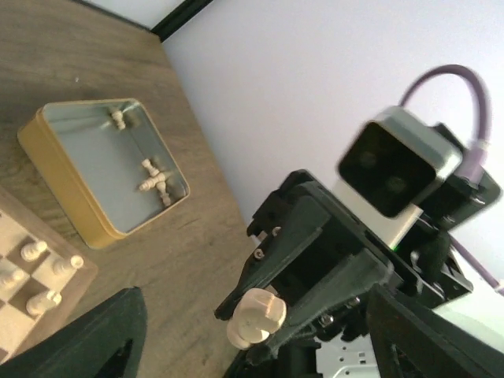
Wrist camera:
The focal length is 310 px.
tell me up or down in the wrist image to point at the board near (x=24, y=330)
down
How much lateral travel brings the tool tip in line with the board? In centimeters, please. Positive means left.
21.5
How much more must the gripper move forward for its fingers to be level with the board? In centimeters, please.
13.0
